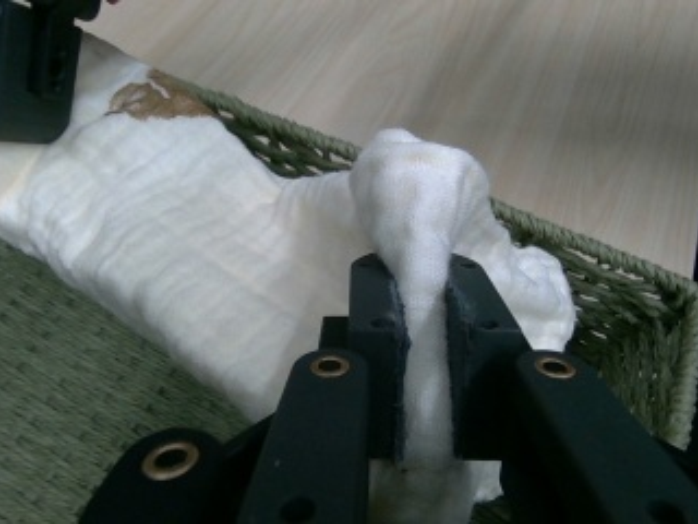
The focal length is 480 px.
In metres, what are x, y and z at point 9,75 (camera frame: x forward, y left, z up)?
(0.139, 0.097, 0.053)

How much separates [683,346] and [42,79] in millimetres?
215

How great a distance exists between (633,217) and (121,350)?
1.077 ft

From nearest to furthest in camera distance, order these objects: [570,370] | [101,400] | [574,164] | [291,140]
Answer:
1. [570,370]
2. [291,140]
3. [101,400]
4. [574,164]

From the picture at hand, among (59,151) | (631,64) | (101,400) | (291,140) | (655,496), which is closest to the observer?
(655,496)

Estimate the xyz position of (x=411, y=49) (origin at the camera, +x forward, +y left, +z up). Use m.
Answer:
(0.375, -0.050, 0.170)

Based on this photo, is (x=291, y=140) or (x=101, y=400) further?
(x=101, y=400)

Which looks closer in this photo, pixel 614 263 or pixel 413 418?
pixel 413 418

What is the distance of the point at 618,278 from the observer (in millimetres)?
156

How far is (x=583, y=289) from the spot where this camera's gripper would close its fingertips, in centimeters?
9.3

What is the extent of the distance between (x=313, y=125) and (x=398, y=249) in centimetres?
25.9

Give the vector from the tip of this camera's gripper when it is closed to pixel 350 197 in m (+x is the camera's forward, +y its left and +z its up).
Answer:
(0.003, 0.015, 0.023)

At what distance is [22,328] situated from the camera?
0.27 metres

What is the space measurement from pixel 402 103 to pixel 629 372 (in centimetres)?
24.4

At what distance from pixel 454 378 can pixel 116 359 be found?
0.23 meters

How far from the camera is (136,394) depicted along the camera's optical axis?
25.5cm

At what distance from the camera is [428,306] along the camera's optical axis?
93 millimetres

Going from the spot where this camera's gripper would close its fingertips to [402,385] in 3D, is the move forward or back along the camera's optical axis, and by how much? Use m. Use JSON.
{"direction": "back", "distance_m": 0.028}

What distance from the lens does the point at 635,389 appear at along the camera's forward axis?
169mm

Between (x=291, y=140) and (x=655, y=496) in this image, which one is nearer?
(x=655, y=496)

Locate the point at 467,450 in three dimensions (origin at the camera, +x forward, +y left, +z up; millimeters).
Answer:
(81, -21, -33)

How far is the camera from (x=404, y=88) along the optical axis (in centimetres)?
35.5

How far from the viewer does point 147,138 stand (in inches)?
5.92

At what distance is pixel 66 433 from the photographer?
9.68 inches

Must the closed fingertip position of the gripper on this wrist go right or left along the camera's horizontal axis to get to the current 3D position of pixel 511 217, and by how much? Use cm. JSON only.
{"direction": "right", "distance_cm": 4.2}

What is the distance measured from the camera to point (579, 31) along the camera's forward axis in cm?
38.8

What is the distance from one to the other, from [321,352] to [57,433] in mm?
234
